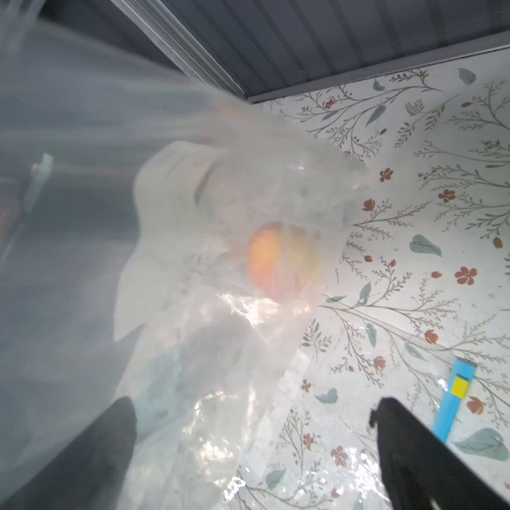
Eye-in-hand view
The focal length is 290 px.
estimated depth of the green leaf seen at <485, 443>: 217 mm
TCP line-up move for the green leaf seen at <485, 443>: 172 mm to the right, then 132 mm down
